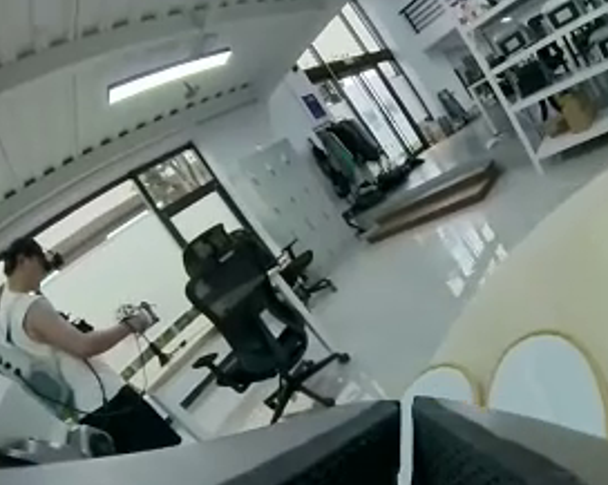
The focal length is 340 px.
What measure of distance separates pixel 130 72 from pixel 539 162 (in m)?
3.950

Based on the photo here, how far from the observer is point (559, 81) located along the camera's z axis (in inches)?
81.89

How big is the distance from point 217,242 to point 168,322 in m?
3.165

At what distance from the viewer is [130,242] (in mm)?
4468

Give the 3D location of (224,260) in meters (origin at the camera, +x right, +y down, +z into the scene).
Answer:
(-0.415, 0.093, 1.823)

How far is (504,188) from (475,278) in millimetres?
1349

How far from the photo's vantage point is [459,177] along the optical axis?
11.629 feet

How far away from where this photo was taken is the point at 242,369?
6.283ft

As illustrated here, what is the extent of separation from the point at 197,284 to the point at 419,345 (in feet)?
4.271

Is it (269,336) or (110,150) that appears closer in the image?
(269,336)

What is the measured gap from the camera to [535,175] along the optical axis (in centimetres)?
258.7

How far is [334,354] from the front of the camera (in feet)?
7.420

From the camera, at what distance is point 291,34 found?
410.8 cm

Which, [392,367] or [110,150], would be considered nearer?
[392,367]

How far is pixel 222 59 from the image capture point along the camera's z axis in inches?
124.27

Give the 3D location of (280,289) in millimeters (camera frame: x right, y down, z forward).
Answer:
(-152, 295, 2184)

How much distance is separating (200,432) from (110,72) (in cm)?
300.3

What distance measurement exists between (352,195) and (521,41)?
11.375 feet

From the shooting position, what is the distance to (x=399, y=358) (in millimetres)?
1961

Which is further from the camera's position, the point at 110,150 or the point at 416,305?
the point at 110,150

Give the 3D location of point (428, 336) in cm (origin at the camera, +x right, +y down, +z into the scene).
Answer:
(73.8, 59.1, 194.9)
